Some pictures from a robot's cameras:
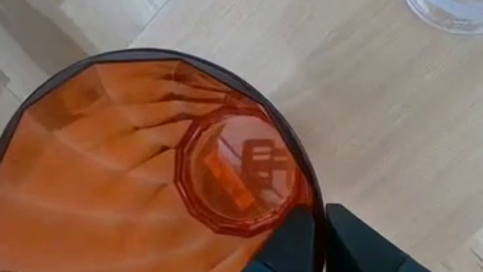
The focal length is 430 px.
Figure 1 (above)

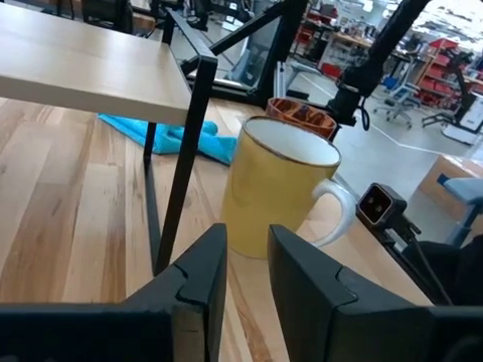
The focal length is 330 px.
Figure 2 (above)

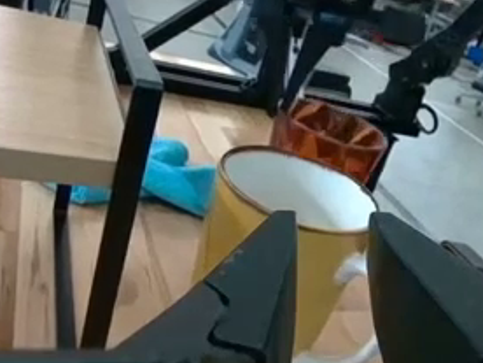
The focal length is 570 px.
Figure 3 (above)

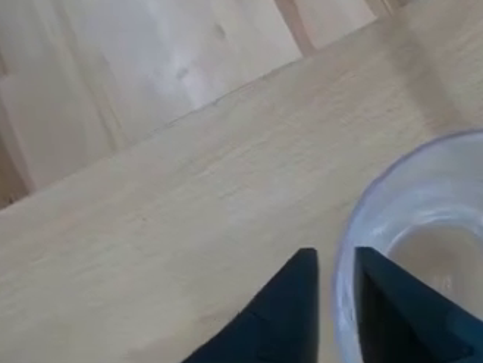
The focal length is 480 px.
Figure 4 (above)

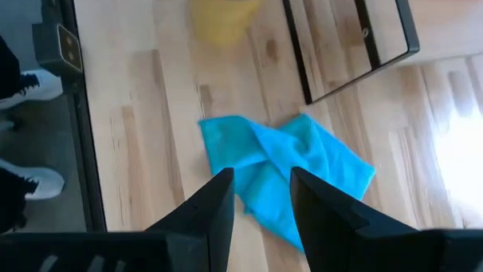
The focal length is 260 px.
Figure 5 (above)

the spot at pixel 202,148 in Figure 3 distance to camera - 62.6 cm
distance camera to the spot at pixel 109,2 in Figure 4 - 38.9 cm
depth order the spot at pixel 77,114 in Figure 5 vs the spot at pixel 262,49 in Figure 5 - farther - the spot at pixel 262,49 in Figure 5
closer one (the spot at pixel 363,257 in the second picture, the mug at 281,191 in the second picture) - the mug at 281,191 in the second picture
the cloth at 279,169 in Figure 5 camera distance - 33.5 cm
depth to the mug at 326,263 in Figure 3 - 29.3 cm
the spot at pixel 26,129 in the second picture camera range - 39.1 cm
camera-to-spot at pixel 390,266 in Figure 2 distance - 39.2 cm
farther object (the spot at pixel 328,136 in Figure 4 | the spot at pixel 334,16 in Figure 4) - the spot at pixel 334,16 in Figure 4
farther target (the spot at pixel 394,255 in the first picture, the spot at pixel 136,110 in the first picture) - the spot at pixel 136,110 in the first picture
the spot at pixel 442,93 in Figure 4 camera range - 18.1 cm
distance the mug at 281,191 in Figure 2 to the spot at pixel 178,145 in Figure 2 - 22.4 cm
